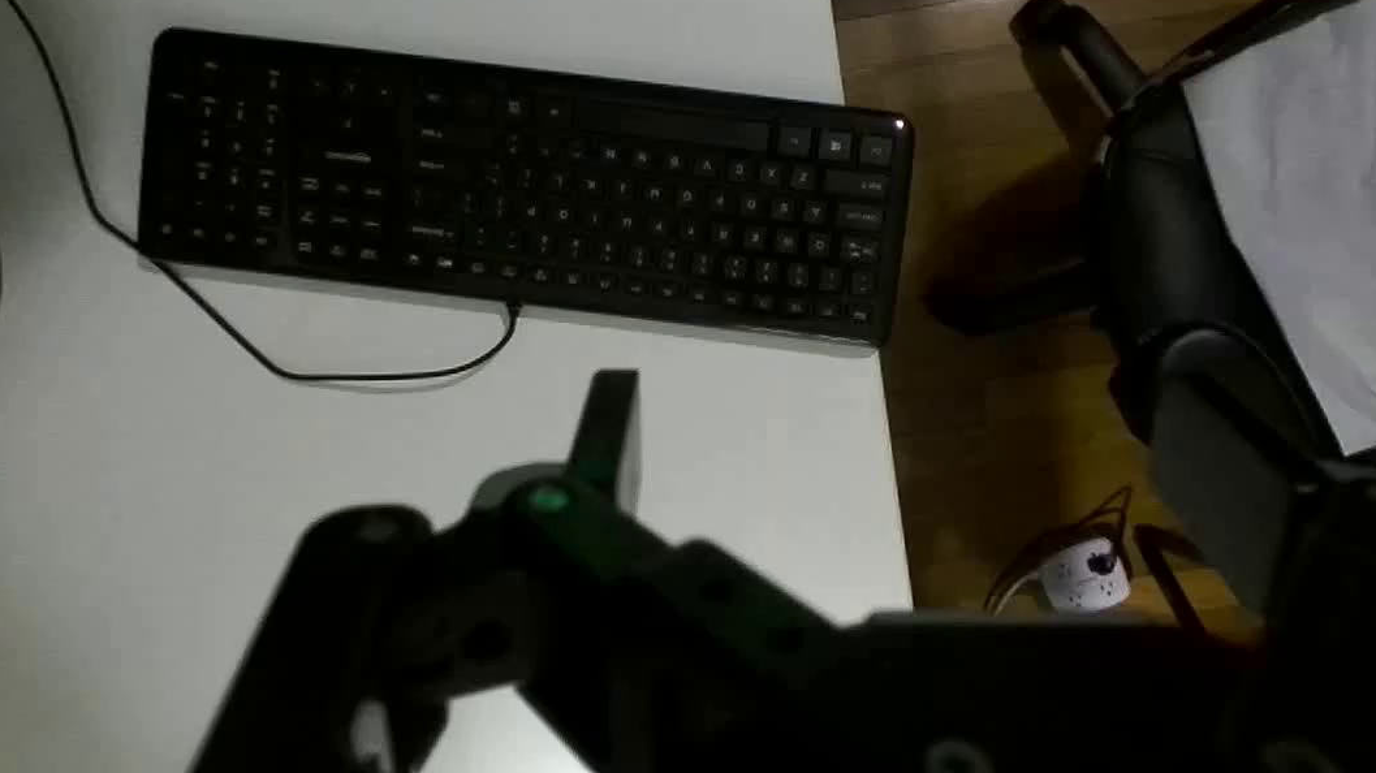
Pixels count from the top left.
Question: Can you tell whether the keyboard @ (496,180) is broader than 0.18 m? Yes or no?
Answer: no

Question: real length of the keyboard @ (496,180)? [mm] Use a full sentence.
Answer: At full length, the keyboard @ (496,180) measures close to 442 mm.

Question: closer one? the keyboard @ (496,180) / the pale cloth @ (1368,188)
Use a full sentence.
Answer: Measured from the camera, the closer of the keyboard @ (496,180) and the pale cloth @ (1368,188) is the keyboard.

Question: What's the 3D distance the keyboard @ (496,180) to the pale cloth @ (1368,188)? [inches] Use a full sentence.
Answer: In the real scene, the keyboard @ (496,180) and the pale cloth @ (1368,188) are separated by 27 in, point to point.

